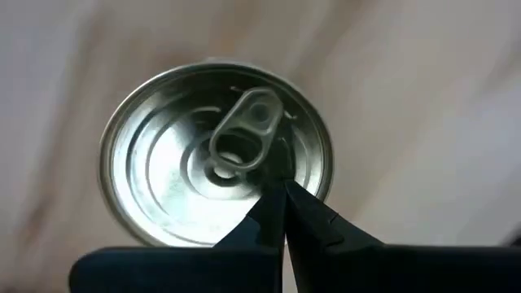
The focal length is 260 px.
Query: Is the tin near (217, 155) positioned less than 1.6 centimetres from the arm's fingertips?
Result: nope
